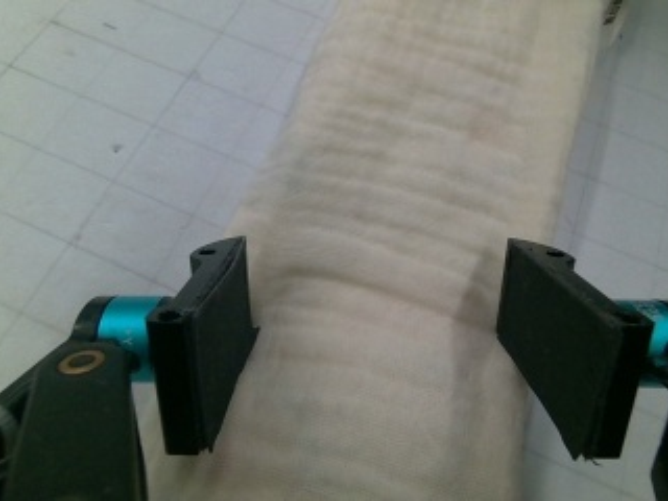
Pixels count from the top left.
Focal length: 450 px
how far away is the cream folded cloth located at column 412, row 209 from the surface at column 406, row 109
around 3.1 centimetres
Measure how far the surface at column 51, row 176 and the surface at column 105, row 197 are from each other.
around 1.6 centimetres
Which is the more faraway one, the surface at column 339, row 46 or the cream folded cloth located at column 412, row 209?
the surface at column 339, row 46
